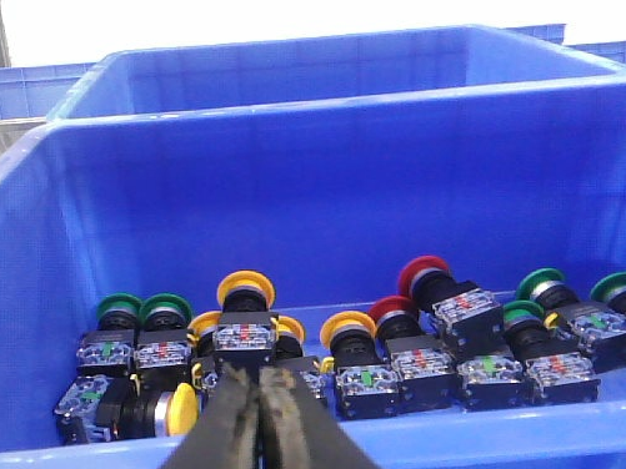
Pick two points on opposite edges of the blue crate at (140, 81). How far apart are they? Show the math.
True span ≈ 42.9 cm
Edges: (75, 87), (569, 49)
Span in pixels = √((569 − 75)² + (87 − 49)²) = 495 px
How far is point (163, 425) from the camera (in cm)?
34.5
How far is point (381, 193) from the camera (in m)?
0.44
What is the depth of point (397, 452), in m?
0.15
